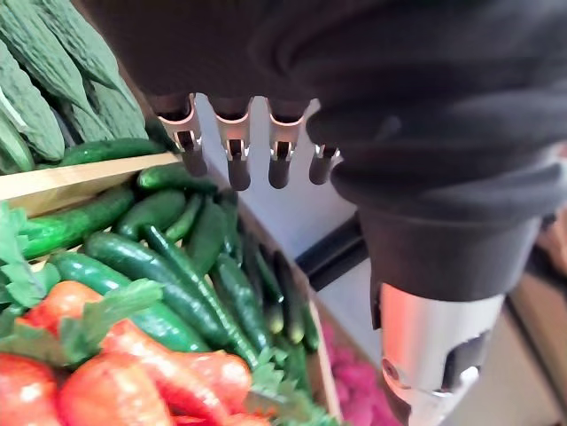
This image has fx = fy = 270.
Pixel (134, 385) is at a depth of 119 millimetres.
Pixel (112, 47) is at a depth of 72 millimetres.
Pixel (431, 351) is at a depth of 116 millimetres.
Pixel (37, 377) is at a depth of 114 millimetres.
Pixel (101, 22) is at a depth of 64 millimetres.
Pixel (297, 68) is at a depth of 62 millimetres.
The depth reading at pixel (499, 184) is 62 millimetres.
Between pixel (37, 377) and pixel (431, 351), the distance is 170 millimetres.
